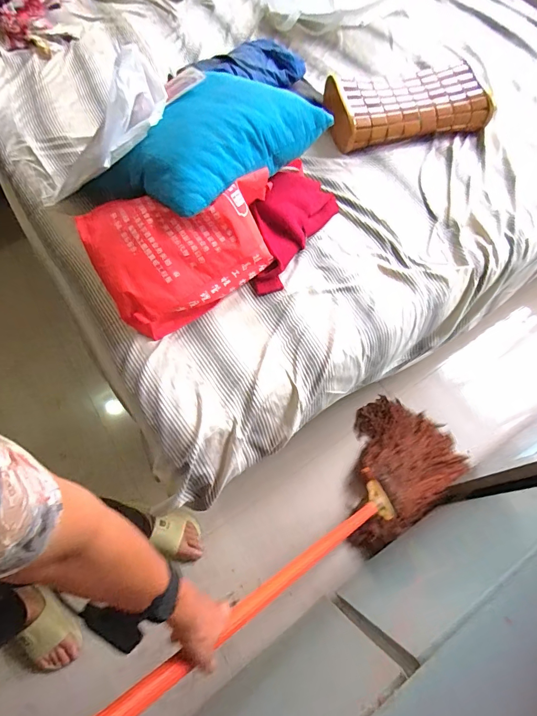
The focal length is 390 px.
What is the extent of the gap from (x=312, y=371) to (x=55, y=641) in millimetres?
893

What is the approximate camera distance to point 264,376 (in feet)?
2.324

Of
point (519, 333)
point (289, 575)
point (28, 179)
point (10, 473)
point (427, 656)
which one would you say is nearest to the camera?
point (10, 473)

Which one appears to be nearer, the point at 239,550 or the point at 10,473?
the point at 10,473

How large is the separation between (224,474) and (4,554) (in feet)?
1.551

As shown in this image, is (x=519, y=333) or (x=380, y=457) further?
(x=519, y=333)

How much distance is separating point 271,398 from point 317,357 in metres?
0.114

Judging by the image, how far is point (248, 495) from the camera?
3.734ft

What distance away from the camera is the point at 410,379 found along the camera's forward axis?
4.073 feet

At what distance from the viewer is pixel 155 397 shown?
692 mm

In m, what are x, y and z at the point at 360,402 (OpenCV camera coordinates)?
(0.294, 0.143, 1.237)

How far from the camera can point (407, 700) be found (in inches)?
14.94

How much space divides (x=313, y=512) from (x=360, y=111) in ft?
3.429

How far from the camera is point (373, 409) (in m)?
1.215

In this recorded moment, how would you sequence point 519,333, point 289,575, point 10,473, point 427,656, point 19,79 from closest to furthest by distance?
1. point 10,473
2. point 427,656
3. point 289,575
4. point 19,79
5. point 519,333

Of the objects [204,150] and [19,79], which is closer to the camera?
[204,150]

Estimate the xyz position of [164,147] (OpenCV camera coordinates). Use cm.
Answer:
(-19.4, -39.4, 72.6)

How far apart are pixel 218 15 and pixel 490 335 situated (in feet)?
6.159

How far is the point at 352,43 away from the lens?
46.21 inches

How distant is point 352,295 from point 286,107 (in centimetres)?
40.3

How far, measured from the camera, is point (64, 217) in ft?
2.957

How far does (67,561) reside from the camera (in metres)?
0.330

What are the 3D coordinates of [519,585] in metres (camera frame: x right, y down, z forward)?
(0.270, 0.245, 0.417)
